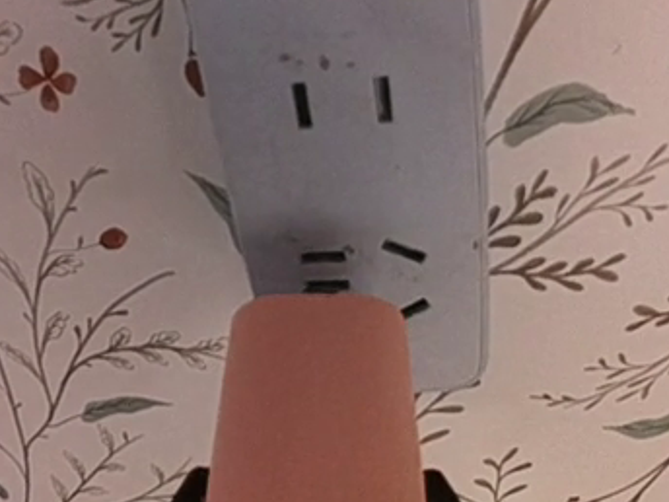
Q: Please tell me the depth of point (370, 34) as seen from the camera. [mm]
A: The depth is 93 mm.
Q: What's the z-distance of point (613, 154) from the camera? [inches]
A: Maybe 5.1 in.
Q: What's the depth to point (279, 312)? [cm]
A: Depth: 9.4 cm.
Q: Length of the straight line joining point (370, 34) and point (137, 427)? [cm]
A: 15.2 cm or so.
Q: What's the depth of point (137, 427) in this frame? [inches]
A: Looks like 7.8 in.
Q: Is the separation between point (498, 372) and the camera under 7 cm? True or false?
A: False.
